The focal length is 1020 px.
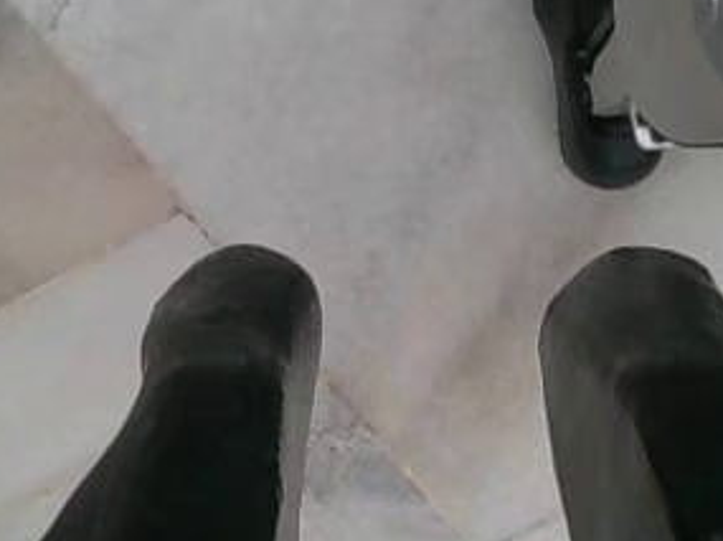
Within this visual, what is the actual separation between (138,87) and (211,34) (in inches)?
2.04

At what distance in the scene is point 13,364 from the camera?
0.613 metres

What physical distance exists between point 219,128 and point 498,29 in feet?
0.542

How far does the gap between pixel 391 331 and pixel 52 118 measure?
232mm

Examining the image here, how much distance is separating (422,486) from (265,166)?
8.60 inches

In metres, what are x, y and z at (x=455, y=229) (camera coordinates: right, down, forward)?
(0.054, -0.023, 0.585)

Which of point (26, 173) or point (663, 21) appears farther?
point (26, 173)

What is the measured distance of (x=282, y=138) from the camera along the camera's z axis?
0.576 m

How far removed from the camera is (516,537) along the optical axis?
2.057ft

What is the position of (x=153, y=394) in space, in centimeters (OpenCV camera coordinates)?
(-1.6, 1.0, 7.7)

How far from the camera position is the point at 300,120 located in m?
0.573

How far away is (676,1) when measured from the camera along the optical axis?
0.909 ft

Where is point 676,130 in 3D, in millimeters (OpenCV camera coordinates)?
(96, -43, 311)

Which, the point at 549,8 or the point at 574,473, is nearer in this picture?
the point at 574,473

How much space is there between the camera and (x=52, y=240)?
593 mm

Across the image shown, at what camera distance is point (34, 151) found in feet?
1.903

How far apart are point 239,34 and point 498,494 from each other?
0.314 metres

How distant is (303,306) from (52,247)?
20.46 inches

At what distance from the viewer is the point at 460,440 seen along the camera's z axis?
61.7 centimetres

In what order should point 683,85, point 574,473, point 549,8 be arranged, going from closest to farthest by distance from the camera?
point 574,473 < point 683,85 < point 549,8

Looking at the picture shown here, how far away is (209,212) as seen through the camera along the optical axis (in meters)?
0.588

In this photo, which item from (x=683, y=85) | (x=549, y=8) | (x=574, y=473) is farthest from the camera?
(x=549, y=8)

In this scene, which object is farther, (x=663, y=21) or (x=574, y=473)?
(x=663, y=21)
